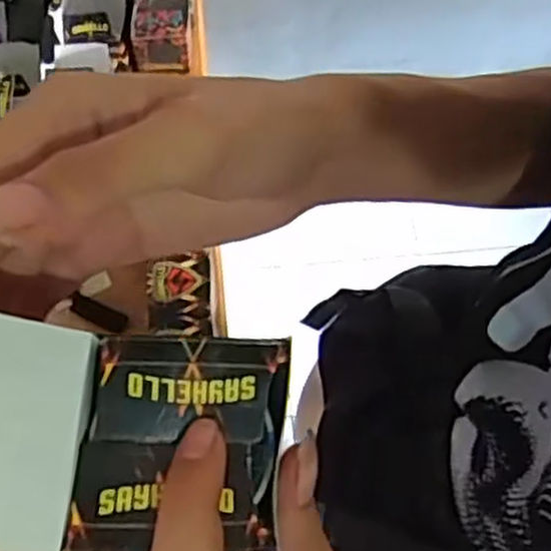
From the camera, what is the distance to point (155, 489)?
223 mm

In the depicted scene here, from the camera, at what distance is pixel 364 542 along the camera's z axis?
21.28 inches

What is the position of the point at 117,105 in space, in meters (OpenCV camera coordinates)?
(-0.049, -0.053, 0.237)

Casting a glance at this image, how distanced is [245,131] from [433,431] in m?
0.31

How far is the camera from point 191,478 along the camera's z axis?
0.701ft

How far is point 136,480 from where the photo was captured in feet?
0.73

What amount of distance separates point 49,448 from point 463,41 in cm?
108.6

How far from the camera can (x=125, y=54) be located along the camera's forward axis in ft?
2.70

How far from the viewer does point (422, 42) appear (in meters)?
1.17

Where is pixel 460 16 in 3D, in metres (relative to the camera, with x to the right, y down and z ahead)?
(0.266, -0.376, 1.112)

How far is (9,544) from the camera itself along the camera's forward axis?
206 millimetres

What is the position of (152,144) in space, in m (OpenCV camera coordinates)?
(-0.034, -0.036, 0.213)

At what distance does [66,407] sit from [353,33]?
1013 millimetres

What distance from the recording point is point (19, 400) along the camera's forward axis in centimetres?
21.4

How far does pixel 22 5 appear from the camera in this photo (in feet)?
2.69

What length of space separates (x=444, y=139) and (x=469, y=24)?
2.874ft

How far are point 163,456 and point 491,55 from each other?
110.7cm
